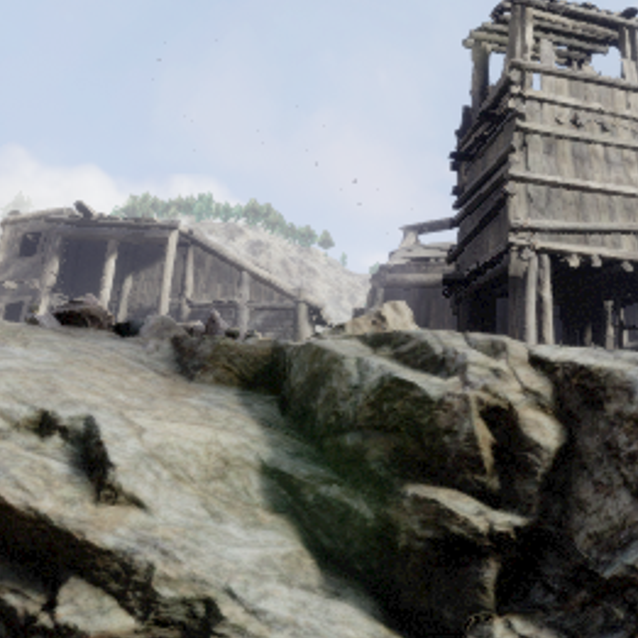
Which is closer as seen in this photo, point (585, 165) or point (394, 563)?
point (394, 563)

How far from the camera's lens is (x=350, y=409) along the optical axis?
5.69 meters

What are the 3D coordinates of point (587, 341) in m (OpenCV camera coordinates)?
(5.95, 0.46, 17.08)

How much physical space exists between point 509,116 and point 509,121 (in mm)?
112

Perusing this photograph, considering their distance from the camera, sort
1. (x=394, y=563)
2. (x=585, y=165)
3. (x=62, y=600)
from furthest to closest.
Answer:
(x=585, y=165)
(x=394, y=563)
(x=62, y=600)

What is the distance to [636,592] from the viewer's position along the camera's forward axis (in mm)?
4310

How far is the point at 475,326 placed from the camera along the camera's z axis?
16749 mm

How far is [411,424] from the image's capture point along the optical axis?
5346mm

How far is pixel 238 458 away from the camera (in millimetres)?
5635

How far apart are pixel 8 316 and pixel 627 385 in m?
32.6

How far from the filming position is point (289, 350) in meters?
6.70

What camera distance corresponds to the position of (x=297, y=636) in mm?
4651

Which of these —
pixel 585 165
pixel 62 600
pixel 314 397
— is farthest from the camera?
pixel 585 165

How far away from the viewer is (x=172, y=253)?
3198 centimetres

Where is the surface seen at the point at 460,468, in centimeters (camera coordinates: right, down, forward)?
(91, 89, 512)

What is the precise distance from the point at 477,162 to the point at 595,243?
356 cm

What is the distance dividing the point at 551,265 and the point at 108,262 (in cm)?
2185

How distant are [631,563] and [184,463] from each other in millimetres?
2730

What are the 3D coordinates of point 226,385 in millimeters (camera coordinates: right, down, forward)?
(-692, 464, 6645)

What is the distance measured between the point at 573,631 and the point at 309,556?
1.63m

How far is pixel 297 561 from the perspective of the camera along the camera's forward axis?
5.13 metres

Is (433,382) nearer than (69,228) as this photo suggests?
Yes

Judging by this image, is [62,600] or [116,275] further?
[116,275]
